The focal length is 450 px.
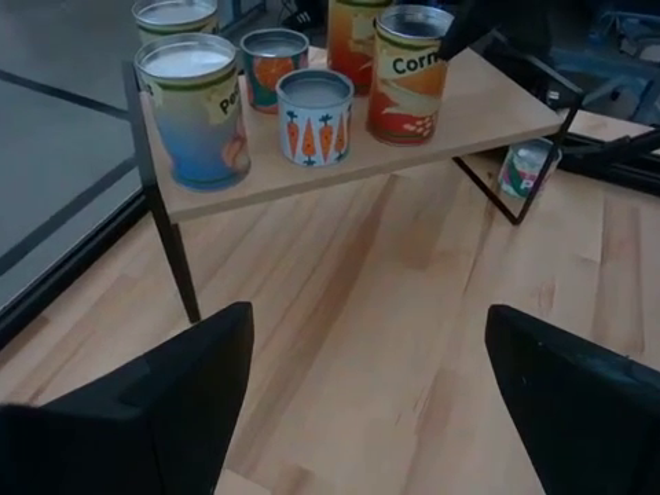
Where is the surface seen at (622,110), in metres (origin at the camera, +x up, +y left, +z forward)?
(0.710, -1.516, 2.264)

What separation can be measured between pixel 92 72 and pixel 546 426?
2.962 metres

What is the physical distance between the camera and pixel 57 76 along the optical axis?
2466mm

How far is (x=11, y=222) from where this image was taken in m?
1.711

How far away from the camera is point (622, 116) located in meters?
2.226

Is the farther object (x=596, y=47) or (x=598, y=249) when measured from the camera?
(x=596, y=47)

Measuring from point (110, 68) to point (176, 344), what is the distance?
2.944 metres

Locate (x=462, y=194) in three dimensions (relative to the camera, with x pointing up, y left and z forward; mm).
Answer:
(71, -179, 598)

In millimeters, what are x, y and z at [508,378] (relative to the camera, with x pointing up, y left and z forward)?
(-29, -39, 96)

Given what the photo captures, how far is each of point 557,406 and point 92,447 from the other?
0.241 feet

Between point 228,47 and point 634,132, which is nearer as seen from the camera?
point 228,47

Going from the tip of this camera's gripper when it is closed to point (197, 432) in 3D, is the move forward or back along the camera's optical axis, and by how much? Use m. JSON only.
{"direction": "back", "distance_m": 0.035}

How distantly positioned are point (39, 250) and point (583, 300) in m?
1.752

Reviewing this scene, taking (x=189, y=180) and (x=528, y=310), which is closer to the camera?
(x=189, y=180)

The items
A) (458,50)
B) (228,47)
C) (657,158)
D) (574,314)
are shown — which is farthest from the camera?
(657,158)

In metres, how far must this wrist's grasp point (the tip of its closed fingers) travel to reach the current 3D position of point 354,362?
0.331

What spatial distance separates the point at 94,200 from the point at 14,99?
3.265ft

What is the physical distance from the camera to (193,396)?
0.235ft

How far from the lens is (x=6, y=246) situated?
1.629 m

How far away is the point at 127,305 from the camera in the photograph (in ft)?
1.525

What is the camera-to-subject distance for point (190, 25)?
1.161ft

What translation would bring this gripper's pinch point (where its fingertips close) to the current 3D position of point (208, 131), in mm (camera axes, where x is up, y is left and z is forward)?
(105, 101, 218)

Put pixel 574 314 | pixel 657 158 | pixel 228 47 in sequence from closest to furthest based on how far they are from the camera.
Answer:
pixel 228 47
pixel 574 314
pixel 657 158

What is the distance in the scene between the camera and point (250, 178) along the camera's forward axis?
1.240 ft

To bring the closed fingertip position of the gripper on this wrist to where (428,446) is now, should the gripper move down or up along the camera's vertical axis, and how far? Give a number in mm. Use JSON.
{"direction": "down", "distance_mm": 150}

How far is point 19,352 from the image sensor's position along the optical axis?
427mm

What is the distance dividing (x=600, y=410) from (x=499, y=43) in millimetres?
564
